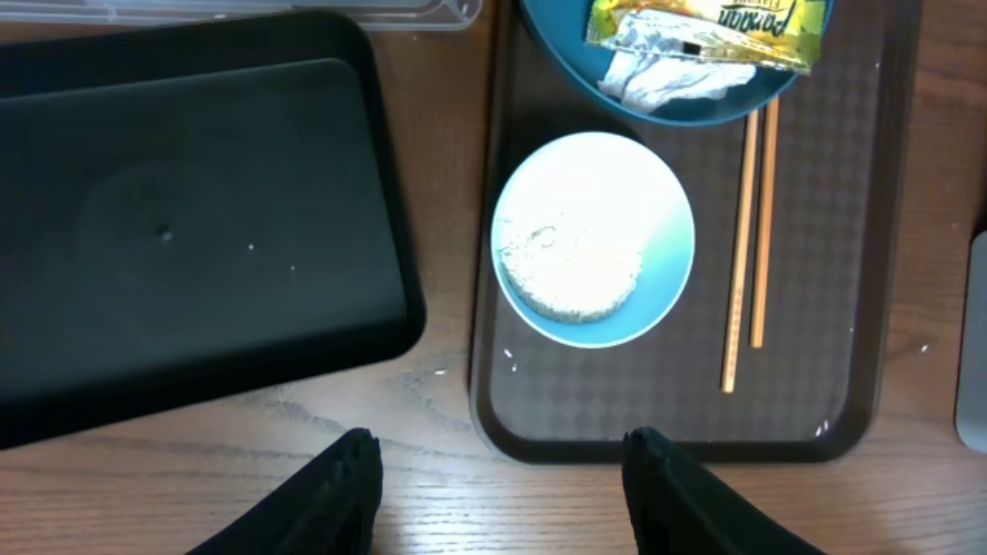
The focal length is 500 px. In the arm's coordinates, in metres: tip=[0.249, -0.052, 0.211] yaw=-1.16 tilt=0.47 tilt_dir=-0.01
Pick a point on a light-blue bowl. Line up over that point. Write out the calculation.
Light-blue bowl: pixel (594, 232)
Where the gripper would land: (426, 330)
Gap right in the picture ≈ 0.104 m
Gap up in the picture ≈ 0.057 m
Picture right, in the arm's axes = (cos(yaw), sin(yaw)) = (cos(-1.16), sin(-1.16)) = (0.399, -0.917)
Picture up, in the arm's axes = (-sin(yaw), cos(yaw)) = (0.917, 0.399)
Move = gap right × picture right + gap up × picture up = 0.104 × (0.399, -0.917) + 0.057 × (0.917, 0.399) = (0.094, -0.073) m
Target = tip + move = (0.249, -0.052) + (0.094, -0.073) = (0.343, -0.125) m
Distance to move = √(0.094² + (-0.073)²) = 0.119 m
Lined up to begin with (within 0.02 m)? 0.119 ≥ 0.02, so no
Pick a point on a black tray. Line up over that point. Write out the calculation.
Black tray: pixel (184, 216)
Where the gripper would land: (426, 330)
Gap right in the picture ≈ -0.134 m
Gap up in the picture ≈ 0.062 m
Picture right, in the arm's axes = (cos(yaw), sin(yaw)) = (cos(-1.16), sin(-1.16)) = (0.399, -0.917)
Picture up, in the arm's axes = (-sin(yaw), cos(yaw)) = (0.917, 0.399)
Move = gap right × picture right + gap up × picture up = -0.134 × (0.399, -0.917) + 0.062 × (0.917, 0.399) = (0.003, 0.148) m
Target = tip + move = (0.249, -0.052) + (0.003, 0.148) = (0.252, 0.096) m
Distance to move = √(0.003² + 0.148²) = 0.148 m
Lined up to begin with (within 0.02 m)? 0.148 ≥ 0.02, so no
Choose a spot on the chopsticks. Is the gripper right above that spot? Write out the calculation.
Chopsticks: pixel (745, 232)
Where the gripper would land: (426, 330)
Gap right in the picture ≈ 0.218 m
Gap up in the picture ≈ 0.060 m
Picture right, in the arm's axes = (cos(yaw), sin(yaw)) = (cos(-1.16), sin(-1.16)) = (0.399, -0.917)
Picture up, in the arm's axes = (-sin(yaw), cos(yaw)) = (0.917, 0.399)
Move = gap right × picture right + gap up × picture up = 0.218 × (0.399, -0.917) + 0.060 × (0.917, 0.399) = (0.142, -0.176) m
Target = tip + move = (0.249, -0.052) + (0.142, -0.176) = (0.391, -0.228) m
Distance to move = √(0.142² + (-0.176)²) = 0.226 m
Lined up (within 0.02 m)? 0.226 ≥ 0.02, so no
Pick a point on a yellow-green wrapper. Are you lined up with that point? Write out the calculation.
Yellow-green wrapper: pixel (710, 23)
Where the gripper would land: (426, 330)
Gap right in the picture ≈ 0.158 m
Gap up in the picture ≈ 0.175 m
Picture right, in the arm's axes = (cos(yaw), sin(yaw)) = (cos(-1.16), sin(-1.16)) = (0.399, -0.917)
Picture up, in the arm's axes = (-sin(yaw), cos(yaw)) = (0.917, 0.399)
Move = gap right × picture right + gap up × picture up = 0.158 × (0.399, -0.917) + 0.175 × (0.917, 0.399) = (0.224, -0.075) m
Target = tip + move = (0.249, -0.052) + (0.224, -0.075) = (0.473, -0.127) m
Distance to move = √(0.224² + (-0.075)²) = 0.236 m
Lined up (within 0.02 m)? 0.236 ≥ 0.02, so no
